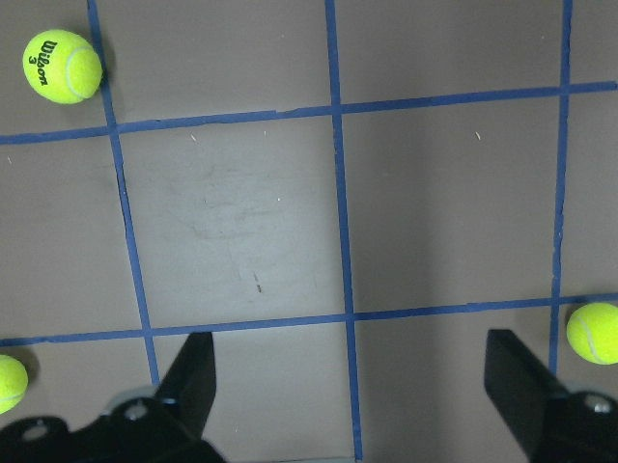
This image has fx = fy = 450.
[request] Estimate how far from the lens pixel 88,258 is. Reply in plain English.
[reply] The depth is 51.1 cm.
[request] Estimate the distance from the camera to pixel 291,58. Reply in plain English.
[reply] 46.5 cm or so.
[request] So how far away from us is pixel 162,15 in this picture? Reply in plain English.
[reply] Roughly 45.5 cm.
[request] How far would I have to move to get from pixel 176,258 to pixel 177,58 in a straight line? Reply in plain English.
[reply] Just about 21.5 cm.
[request] Compute the depth of pixel 198,136 in camera coordinates. Reply in plain English.
[reply] Its depth is about 48.1 cm.
[request] I want to know how far pixel 176,258 is from the camera. Reply in plain English.
[reply] Maybe 51.1 cm.
